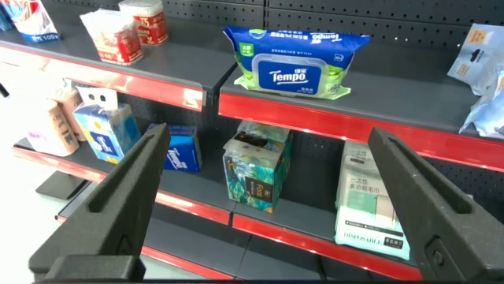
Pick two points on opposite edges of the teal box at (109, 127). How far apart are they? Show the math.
True span ~ 15.3 cm
Edge pixels: (87, 140), (132, 115)
Apparent span = sqrt((132 - 87)**2 + (140 - 115)**2) = 51 px
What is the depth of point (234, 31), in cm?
36.8
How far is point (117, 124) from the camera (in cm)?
70.0
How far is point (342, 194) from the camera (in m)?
0.645
